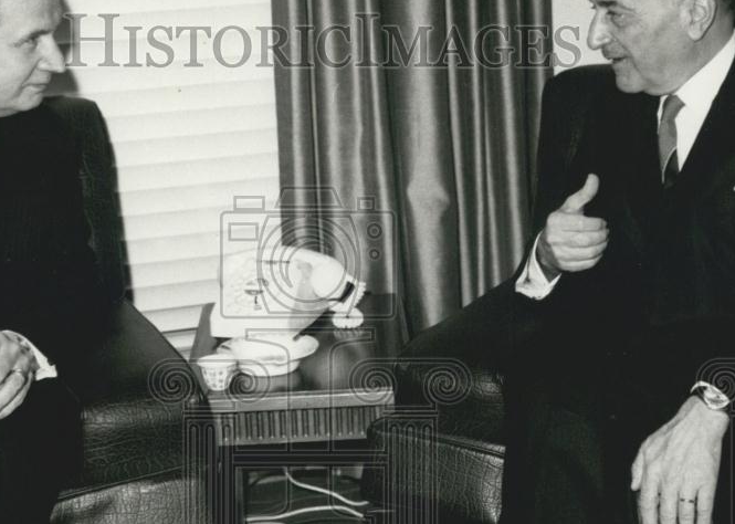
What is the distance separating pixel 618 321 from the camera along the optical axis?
1725mm

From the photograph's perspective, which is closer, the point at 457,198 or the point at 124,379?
the point at 124,379

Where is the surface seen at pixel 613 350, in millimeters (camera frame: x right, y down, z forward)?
(422, 152, 1712)

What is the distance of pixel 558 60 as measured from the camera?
180cm

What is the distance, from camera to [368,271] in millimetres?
1889

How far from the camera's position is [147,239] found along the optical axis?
190 centimetres

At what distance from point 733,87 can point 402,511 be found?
0.93 meters

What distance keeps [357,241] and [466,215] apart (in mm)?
243

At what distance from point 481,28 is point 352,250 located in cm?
48

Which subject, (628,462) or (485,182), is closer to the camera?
(628,462)

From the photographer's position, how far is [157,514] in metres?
1.59

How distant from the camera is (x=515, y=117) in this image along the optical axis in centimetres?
189

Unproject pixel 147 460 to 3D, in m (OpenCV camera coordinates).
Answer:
(-0.36, 0.33, 1.60)

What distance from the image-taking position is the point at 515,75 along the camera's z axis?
6.06 ft

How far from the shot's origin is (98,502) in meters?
1.55

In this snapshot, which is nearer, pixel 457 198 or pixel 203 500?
pixel 203 500

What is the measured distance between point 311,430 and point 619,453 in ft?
1.72

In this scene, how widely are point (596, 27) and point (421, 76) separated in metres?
0.33

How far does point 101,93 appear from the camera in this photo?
1805 mm

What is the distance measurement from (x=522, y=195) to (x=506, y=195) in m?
0.03

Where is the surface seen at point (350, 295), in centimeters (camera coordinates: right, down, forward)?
(-3, 6, 185)
